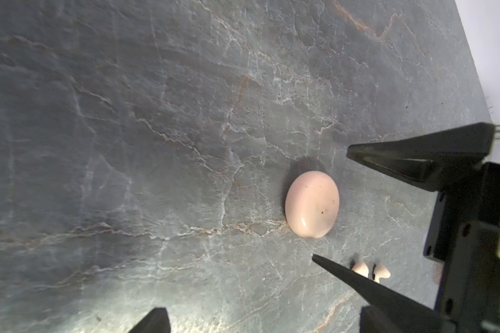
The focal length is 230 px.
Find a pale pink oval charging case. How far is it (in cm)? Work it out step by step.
Pixel: (313, 194)
Edges: (309, 237), (315, 171)
Apparent size = √((315 - 309)² + (237 - 171)²) = 66 px
Real size ≈ 4.6 cm
Distance from the camera = focal length · real size / apparent size = 230 · 4.6 / 66 = 16.0 cm
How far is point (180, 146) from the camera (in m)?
0.125
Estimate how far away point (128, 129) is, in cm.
10.9
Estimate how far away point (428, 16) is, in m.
0.290
